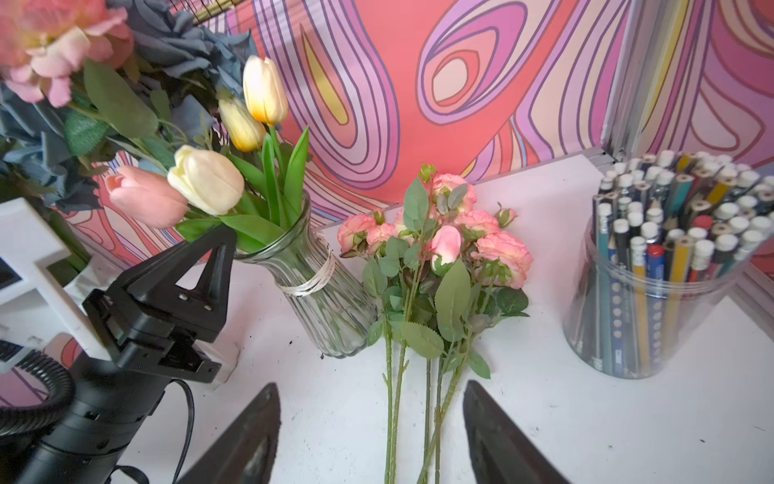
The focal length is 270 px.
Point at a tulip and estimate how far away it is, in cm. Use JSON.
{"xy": [205, 177], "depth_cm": 17.9}
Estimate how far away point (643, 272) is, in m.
0.177
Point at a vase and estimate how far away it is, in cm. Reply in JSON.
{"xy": [334, 311], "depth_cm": 33.9}
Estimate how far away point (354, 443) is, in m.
0.316
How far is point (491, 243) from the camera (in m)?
0.352
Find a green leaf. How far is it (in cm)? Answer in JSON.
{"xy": [125, 111], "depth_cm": 18.1}
